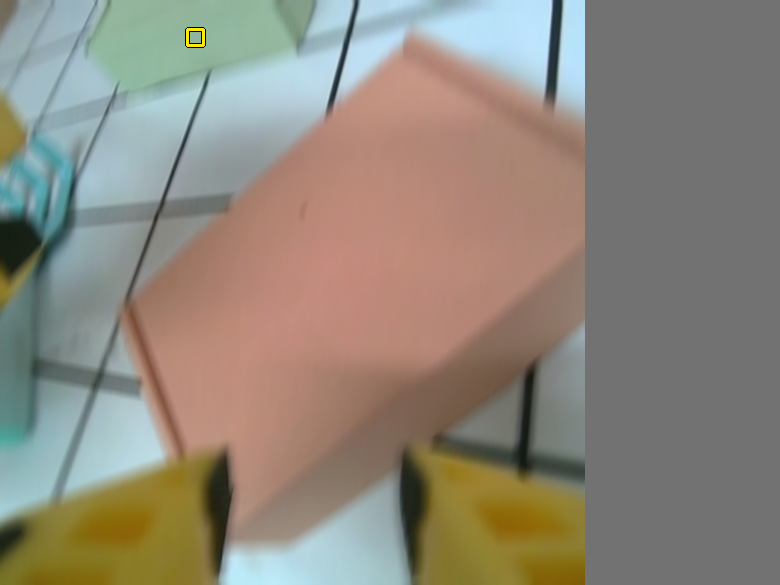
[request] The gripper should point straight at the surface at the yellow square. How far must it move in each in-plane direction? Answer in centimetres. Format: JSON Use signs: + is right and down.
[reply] {"right_cm": -6.7, "down_cm": -8.4}
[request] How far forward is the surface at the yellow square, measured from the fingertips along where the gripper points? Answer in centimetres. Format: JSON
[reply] {"answer_cm": 25.0}
